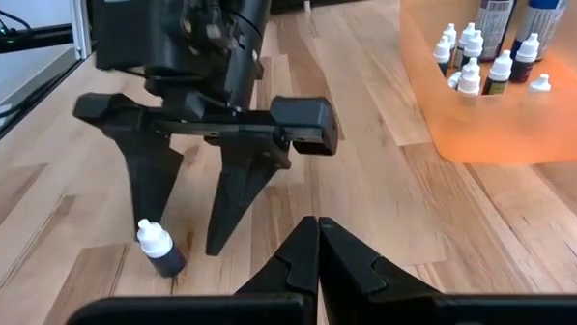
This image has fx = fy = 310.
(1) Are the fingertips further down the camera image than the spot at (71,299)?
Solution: no
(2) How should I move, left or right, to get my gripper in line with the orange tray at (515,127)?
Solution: right
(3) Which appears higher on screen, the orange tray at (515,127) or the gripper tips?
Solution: the orange tray at (515,127)
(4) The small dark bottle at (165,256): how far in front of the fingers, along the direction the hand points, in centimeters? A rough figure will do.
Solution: 7 centimeters
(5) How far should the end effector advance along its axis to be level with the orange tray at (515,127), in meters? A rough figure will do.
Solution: 0.13 meters
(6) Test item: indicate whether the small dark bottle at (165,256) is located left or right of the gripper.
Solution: left
